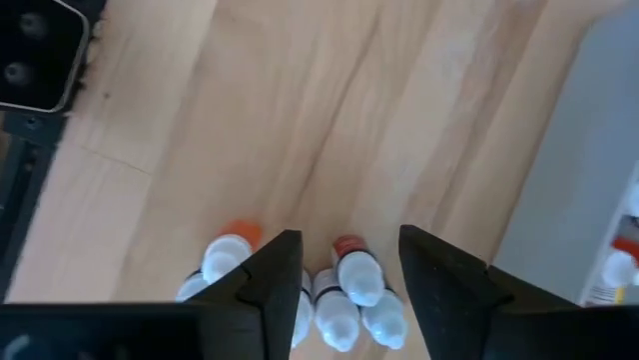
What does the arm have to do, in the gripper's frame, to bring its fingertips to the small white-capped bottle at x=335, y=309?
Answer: 0.5 cm to the left, 3.2 cm down and 0.2 cm forward
